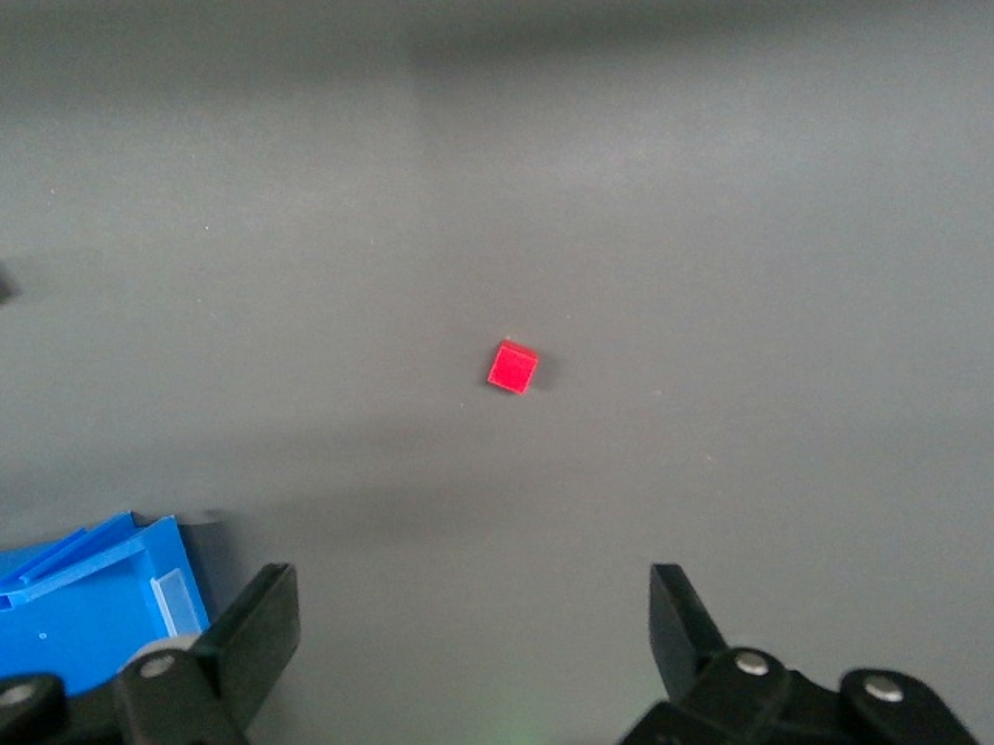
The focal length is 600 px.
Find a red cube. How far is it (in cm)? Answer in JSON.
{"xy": [516, 363], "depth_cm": 55.6}
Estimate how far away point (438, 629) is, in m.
0.643
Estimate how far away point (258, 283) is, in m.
0.570
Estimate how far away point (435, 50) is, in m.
0.521
